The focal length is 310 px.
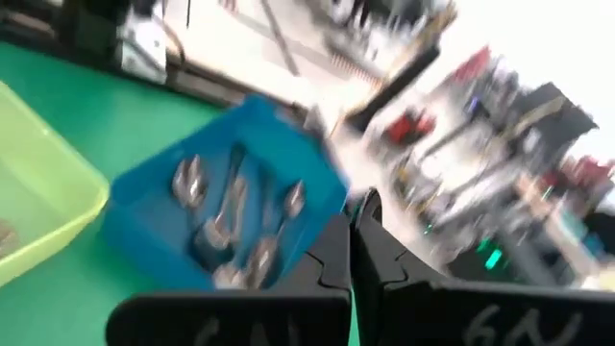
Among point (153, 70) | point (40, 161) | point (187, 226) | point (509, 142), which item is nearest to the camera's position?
point (40, 161)

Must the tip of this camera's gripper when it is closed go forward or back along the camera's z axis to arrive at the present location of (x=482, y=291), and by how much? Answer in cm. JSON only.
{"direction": "back", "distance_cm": 7.3}

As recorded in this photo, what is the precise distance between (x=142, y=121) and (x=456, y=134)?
10.939 feet

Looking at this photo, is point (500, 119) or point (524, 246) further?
point (500, 119)

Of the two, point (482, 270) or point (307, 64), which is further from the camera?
point (307, 64)

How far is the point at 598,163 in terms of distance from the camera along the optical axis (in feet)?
7.473

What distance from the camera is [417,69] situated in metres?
2.664

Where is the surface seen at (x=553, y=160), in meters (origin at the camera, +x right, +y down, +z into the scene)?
(1.971, -0.116, 2.524)

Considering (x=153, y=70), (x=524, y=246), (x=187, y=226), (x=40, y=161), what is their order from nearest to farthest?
(x=40, y=161) → (x=187, y=226) → (x=153, y=70) → (x=524, y=246)

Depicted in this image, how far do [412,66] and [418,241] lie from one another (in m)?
1.474

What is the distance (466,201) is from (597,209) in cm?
98.6

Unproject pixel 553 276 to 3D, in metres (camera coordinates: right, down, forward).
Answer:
(1.709, 0.714, 2.179)

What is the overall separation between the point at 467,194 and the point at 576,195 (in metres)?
0.867

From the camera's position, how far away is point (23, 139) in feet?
0.747

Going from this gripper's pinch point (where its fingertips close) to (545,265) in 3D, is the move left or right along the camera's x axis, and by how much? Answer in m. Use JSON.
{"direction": "right", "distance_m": 1.669}

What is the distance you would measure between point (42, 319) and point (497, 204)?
2.825 meters

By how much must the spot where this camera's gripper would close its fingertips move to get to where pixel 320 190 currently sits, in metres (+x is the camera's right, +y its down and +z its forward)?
(0.003, 0.005, 0.371)

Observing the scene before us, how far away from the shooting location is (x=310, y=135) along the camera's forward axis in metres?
0.578

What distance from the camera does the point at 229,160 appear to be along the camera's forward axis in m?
0.408

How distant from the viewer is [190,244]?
0.304 metres

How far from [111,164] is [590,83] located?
140.22 inches

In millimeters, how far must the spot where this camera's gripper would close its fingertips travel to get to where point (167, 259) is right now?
198

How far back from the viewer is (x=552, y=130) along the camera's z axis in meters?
2.586

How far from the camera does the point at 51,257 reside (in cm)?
23.2

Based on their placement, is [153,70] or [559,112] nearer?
[153,70]

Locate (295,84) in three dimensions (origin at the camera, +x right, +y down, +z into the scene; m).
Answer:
(-0.034, -0.192, 0.658)

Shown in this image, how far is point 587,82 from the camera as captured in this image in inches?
104.39
